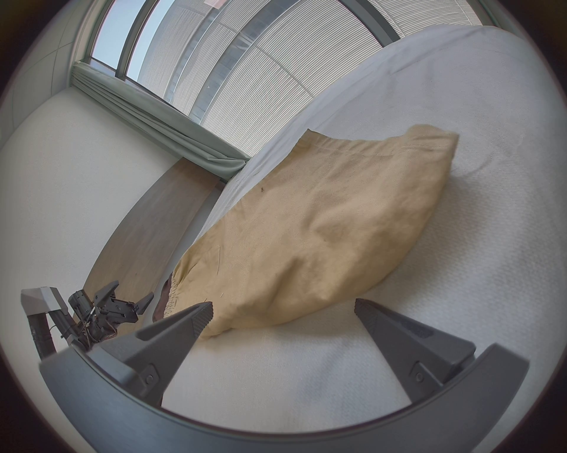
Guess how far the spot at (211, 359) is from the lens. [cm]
~14.4 cm
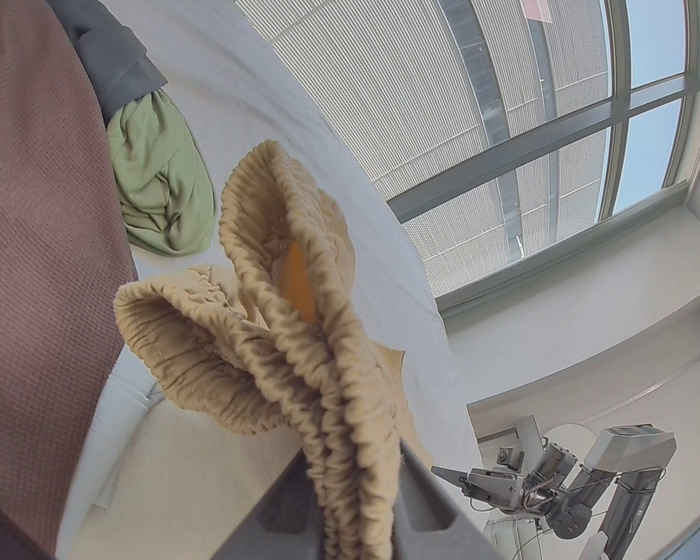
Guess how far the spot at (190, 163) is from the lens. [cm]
~18.8 cm
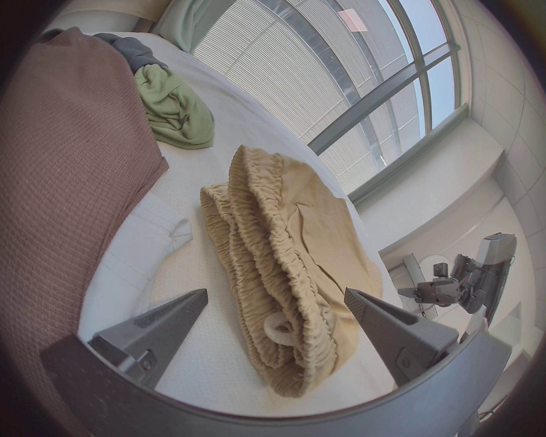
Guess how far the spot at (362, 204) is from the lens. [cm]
~192.7 cm
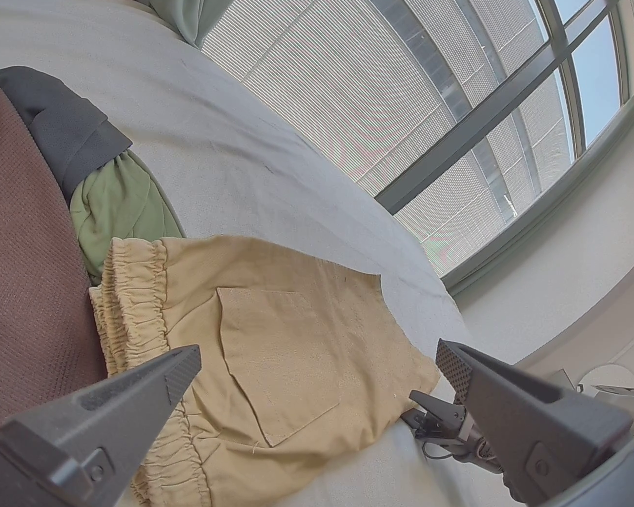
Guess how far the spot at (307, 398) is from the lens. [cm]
~19.8 cm
